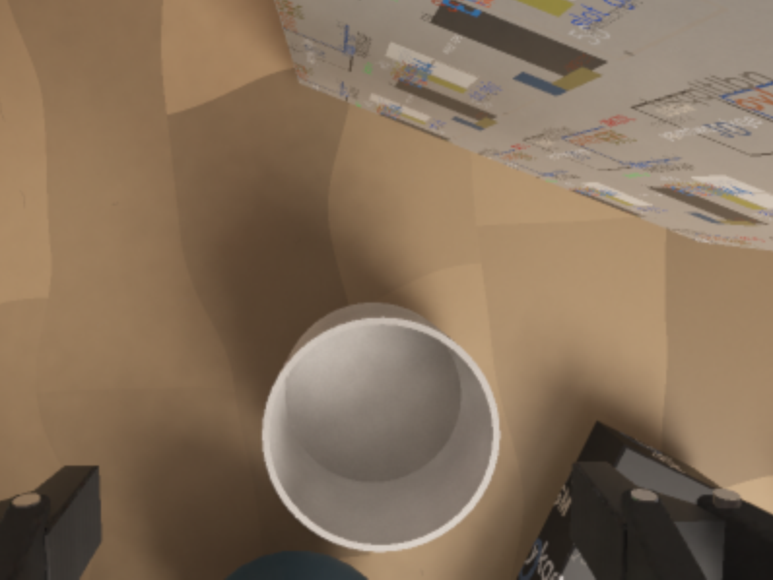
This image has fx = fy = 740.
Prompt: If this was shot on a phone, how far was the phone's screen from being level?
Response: 8 deg.

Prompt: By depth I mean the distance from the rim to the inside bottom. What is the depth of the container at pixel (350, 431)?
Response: 4.0 cm.

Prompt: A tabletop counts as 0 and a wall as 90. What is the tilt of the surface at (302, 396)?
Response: 0 deg.

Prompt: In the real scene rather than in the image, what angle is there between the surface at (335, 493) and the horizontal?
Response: 87 deg.

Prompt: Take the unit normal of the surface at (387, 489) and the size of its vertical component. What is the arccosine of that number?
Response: 85 deg.

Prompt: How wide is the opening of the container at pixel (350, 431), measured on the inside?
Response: 6.1 cm.

